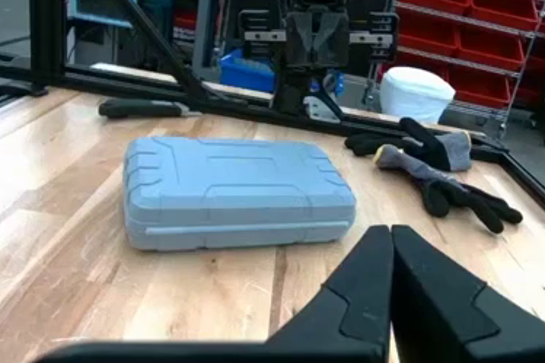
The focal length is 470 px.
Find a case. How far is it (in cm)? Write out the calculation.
Pixel: (238, 194)
Endpoints: (124, 193), (351, 193)
Size in pixels = 351 - 124 = 227 px
Real size ≈ 18.3 cm
Distance from the camera = focal length · real size / size in pixels = 470 · 18.3 / 227 = 37.9 cm
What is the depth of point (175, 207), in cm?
35.5
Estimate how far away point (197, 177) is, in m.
0.387
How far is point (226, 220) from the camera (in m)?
0.376
